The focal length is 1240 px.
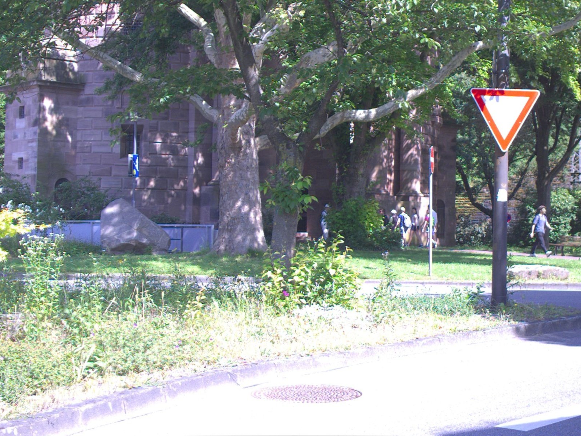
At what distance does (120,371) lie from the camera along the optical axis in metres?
9.28

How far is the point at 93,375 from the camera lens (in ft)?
30.8

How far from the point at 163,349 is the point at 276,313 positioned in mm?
2315

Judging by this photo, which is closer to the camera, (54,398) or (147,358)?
(54,398)

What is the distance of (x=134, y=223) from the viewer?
3312 centimetres

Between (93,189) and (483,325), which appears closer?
(483,325)

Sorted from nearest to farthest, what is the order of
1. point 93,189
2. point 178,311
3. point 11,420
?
point 11,420 → point 178,311 → point 93,189

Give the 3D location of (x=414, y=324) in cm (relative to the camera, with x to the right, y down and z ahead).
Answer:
(130, 111, 1308)

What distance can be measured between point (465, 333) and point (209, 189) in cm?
3915

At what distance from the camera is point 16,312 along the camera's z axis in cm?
1300

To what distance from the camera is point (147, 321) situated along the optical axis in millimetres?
12274

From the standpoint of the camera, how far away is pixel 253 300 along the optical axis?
41.4 ft

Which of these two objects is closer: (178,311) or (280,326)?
(280,326)

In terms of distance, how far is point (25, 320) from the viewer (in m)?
11.9

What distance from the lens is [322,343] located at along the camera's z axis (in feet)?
37.4

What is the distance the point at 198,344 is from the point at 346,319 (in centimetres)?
308

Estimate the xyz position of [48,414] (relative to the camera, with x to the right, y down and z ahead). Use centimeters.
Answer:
(-155, 125, 798)

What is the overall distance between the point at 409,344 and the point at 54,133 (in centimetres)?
4023

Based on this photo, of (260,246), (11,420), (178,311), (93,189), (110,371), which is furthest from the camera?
(93,189)

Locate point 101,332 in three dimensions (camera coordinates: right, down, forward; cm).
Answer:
(-171, 103, 1123)

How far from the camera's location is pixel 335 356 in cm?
1089

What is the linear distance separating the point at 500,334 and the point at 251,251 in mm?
17747

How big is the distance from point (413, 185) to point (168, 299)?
44253 millimetres
